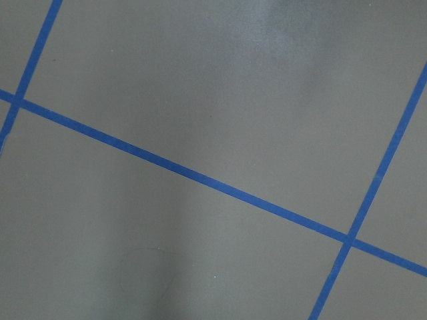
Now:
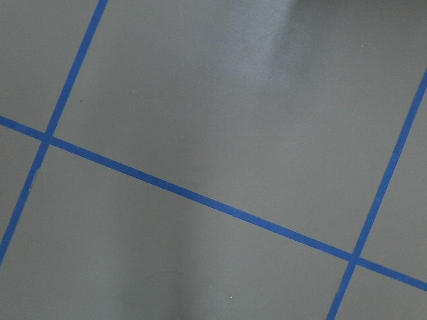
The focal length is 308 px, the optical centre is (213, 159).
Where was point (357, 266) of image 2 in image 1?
[352, 248]
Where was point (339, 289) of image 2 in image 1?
[331, 272]
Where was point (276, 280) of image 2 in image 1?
[265, 260]
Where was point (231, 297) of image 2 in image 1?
[216, 276]
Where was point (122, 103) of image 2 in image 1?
[100, 63]
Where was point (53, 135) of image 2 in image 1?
[24, 98]
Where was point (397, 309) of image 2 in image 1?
[393, 293]
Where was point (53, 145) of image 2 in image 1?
[24, 109]
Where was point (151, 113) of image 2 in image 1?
[132, 76]
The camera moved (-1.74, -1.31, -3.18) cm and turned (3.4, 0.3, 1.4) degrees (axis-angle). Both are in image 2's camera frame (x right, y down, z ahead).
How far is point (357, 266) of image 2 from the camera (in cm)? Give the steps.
In image 1: (352, 248)
Lens distortion: small
With the camera's turn undone = (352, 248) rotated by (-3.4, -0.3, -1.4) degrees = (355, 264)
Disparity in x = 355 − 357 = -2 px, too small to triangulate
Estimated depth ≈ 38.1 cm
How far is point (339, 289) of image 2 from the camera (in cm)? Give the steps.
In image 1: (331, 272)
Lens distortion: small
With the camera's turn undone = (331, 272) rotated by (-3.4, -0.3, -1.4) degrees = (335, 290)
Disparity in x = 335 − 339 = -4 px, too small to triangulate
Estimated depth ≈ 38.1 cm
